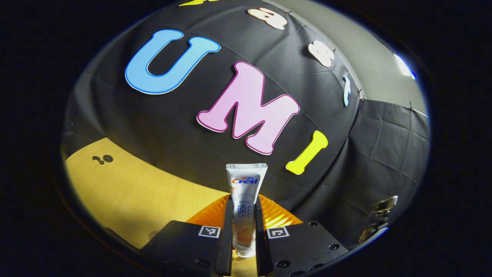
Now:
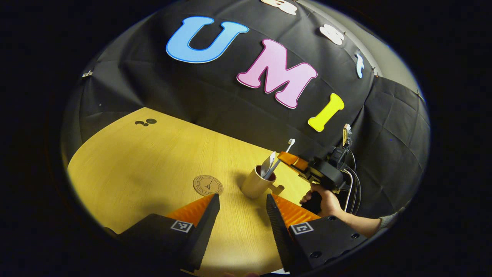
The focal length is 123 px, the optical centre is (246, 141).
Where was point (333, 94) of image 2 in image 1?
[316, 132]
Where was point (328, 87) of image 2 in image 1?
[311, 124]
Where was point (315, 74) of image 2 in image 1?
[297, 109]
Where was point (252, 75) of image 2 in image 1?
[216, 115]
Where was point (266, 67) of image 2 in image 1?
[235, 103]
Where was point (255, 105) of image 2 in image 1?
[221, 153]
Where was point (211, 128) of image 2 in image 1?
[172, 174]
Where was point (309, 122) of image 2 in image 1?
[287, 167]
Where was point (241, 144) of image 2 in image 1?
[206, 194]
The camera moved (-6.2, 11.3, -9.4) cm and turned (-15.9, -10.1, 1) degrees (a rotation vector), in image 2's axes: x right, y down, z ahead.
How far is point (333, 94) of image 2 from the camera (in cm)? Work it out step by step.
Match in image 1: (316, 132)
Lens distortion: too large to triangulate
Estimated depth: about 58.0 cm
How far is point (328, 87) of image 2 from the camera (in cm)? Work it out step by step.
Match in image 1: (311, 124)
Lens distortion: too large to triangulate
Estimated depth: about 55.7 cm
